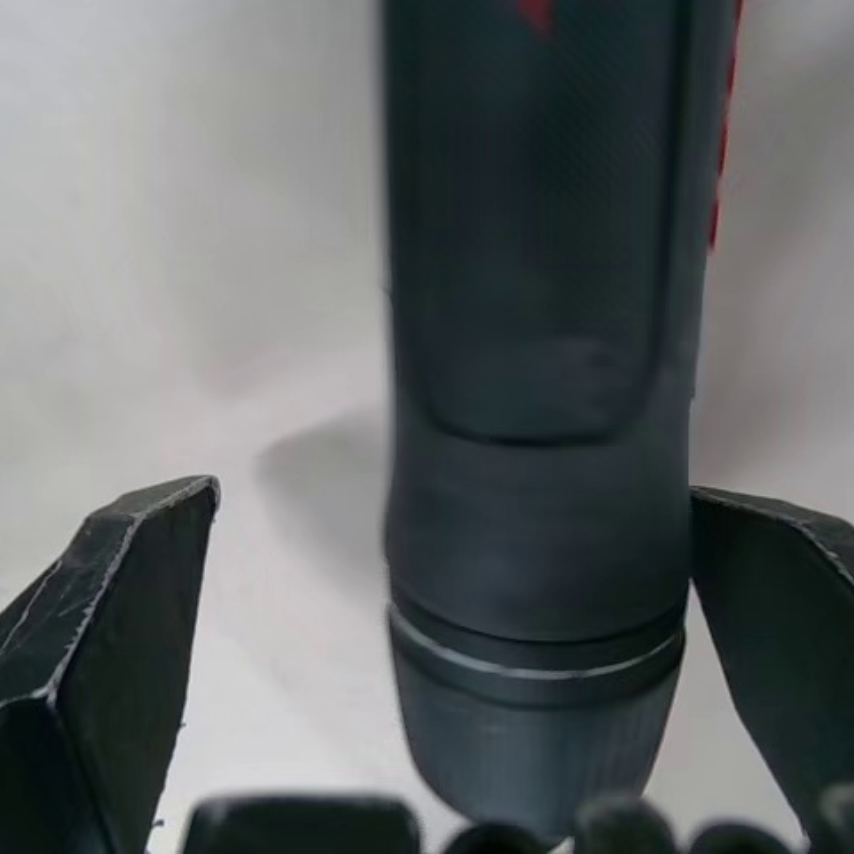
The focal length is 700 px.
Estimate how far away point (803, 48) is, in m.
0.08
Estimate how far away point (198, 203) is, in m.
0.10
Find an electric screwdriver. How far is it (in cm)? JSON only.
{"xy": [552, 128], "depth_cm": 6.1}
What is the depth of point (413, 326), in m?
0.07
